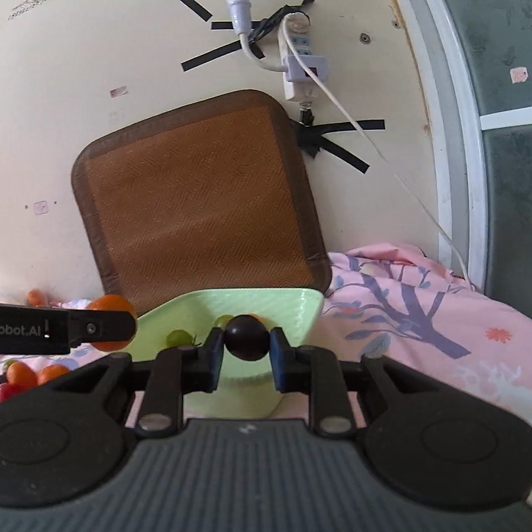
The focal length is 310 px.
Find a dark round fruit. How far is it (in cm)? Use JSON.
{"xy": [246, 335], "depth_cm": 13.1}
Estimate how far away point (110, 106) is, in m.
0.444
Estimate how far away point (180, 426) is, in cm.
5.7
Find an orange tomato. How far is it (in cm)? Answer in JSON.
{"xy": [21, 375], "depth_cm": 23.6}
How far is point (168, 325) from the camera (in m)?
0.322
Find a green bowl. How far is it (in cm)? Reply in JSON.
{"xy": [246, 394], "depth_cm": 18.0}
